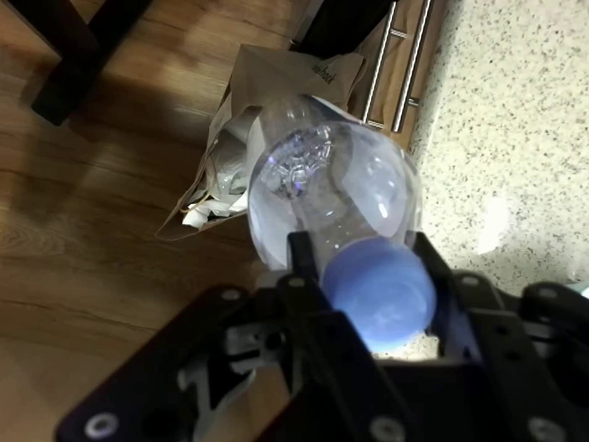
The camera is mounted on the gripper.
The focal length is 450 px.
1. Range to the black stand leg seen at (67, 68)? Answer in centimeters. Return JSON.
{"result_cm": 103.8}
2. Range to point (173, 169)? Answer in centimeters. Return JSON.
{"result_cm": 118.6}
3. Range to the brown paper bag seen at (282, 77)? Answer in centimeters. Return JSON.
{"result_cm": 81.6}
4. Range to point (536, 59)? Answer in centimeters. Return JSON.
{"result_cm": 42.4}
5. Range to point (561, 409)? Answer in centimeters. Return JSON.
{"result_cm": 7.6}
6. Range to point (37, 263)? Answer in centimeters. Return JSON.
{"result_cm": 113.2}
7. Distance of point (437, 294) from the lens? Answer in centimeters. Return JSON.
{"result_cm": 14.1}
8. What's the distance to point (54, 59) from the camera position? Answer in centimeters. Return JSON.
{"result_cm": 112.3}
